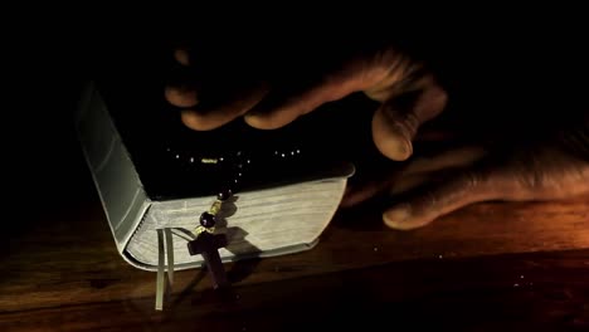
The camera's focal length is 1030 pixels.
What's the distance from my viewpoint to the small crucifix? 0.649 m
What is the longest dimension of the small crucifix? 0.037 m
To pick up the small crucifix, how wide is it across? 0.023 m
